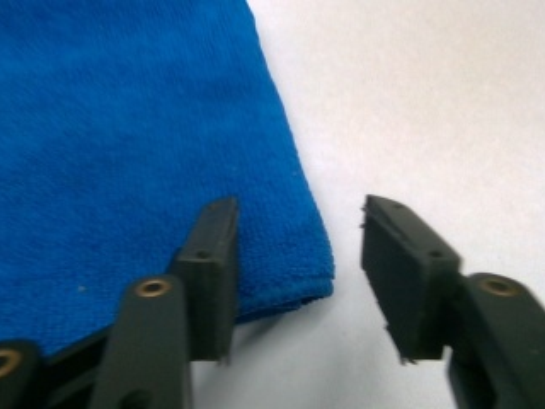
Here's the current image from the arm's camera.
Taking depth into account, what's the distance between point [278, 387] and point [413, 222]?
About 6.6 cm.
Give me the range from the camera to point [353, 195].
About 14.6 cm.
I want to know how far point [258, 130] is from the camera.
About 12.7 cm.
